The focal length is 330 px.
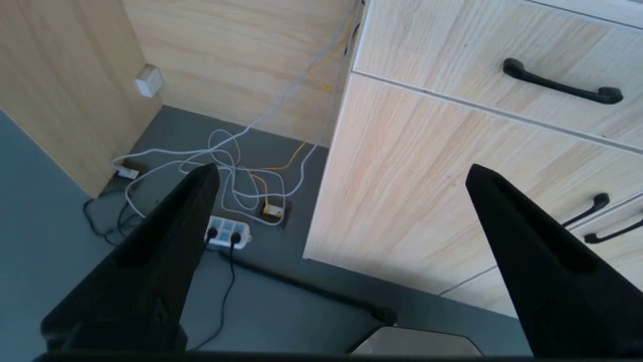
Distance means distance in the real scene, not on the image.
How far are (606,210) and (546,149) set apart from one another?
0.18 meters

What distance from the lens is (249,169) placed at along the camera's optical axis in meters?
1.13

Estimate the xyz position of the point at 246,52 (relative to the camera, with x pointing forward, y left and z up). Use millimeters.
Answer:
(961, 217, 377)

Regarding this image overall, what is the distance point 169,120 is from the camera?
1.18 metres

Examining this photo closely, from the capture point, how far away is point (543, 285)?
0.286 feet

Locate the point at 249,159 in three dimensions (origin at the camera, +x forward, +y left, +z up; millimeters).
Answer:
(1150, 249, 84)

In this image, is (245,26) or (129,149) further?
(129,149)

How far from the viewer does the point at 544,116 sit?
39.7 centimetres

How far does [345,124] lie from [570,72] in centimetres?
26.3

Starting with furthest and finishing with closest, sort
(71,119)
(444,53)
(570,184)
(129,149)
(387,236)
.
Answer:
1. (129,149)
2. (71,119)
3. (387,236)
4. (570,184)
5. (444,53)

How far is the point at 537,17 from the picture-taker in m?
0.31

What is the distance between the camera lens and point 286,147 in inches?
47.07

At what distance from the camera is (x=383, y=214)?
0.67m

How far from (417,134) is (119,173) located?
3.186 feet

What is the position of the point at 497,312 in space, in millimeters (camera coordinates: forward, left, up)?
(1000, -528, -387)

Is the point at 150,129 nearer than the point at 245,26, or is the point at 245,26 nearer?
the point at 245,26

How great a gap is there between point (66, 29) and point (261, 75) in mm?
478

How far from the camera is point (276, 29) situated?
882 mm

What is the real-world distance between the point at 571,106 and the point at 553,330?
0.39 m

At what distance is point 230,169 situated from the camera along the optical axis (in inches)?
44.00

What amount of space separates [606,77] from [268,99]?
0.89 meters

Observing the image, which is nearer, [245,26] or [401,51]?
[401,51]

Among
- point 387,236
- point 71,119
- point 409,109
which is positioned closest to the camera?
point 409,109
